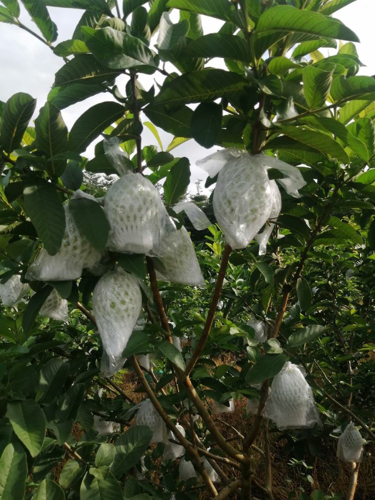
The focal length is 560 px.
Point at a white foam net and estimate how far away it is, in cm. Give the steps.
Position in the image: (116, 313)
Edges: (112, 374), (118, 268)
Apparent span = sqrt((118 - 112)^2 + (374 - 268)^2) = 106 px
True span: about 16.9 cm
Depth = focal length * true span / apparent span = 560 * 16.9 / 106 = 89.3 cm
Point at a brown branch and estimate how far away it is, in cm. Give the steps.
Position in the image: (211, 310)
Edges: (187, 375), (230, 246)
Apparent span = sqrt((230 - 187)^2 + (375 - 246)^2) = 136 px
True span: about 23.7 cm
Depth = focal length * true span / apparent span = 560 * 23.7 / 136 = 97.6 cm
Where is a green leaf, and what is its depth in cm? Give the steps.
Position in the image: (302, 22)
Edges: (181, 0), (356, 36)
Apparent span = sqrt((356 - 181)^2 + (36 - 0)^2) = 179 px
True span: about 24.3 cm
Depth = focal length * true span / apparent span = 560 * 24.3 / 179 = 76.0 cm
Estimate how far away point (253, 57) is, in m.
0.82
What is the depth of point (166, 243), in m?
0.96
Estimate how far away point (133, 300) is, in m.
0.90
